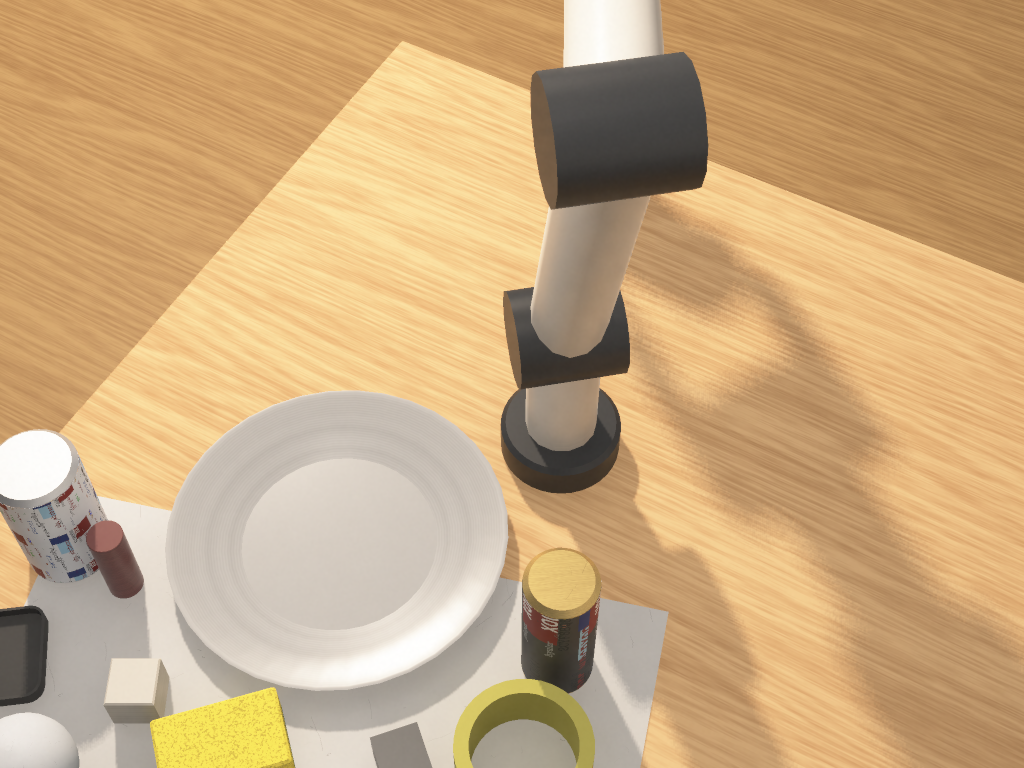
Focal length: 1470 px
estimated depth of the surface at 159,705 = 105.0 cm
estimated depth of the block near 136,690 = 103.8 cm
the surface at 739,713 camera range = 106.7 cm
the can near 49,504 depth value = 103.4 cm
